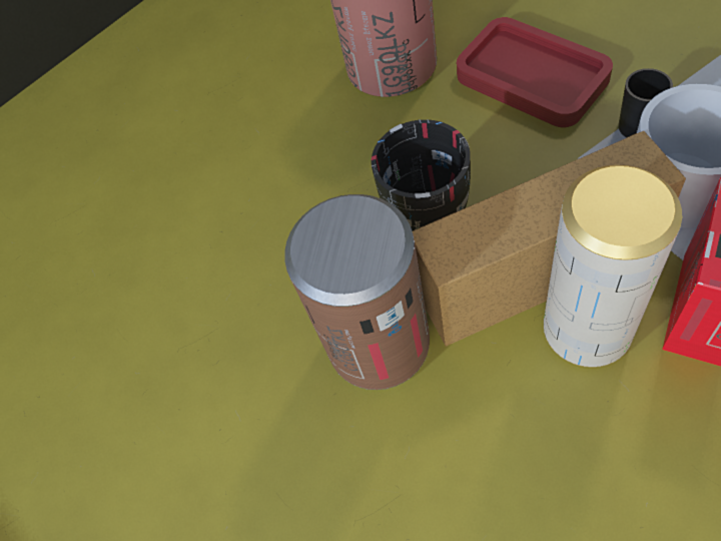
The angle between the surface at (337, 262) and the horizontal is 0°.
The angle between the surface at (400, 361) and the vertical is 0°.
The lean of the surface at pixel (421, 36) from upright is 0°.
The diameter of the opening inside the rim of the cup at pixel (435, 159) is 55 mm.
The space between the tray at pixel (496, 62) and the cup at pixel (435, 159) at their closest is 95 mm.
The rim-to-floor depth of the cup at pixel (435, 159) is 71 mm.
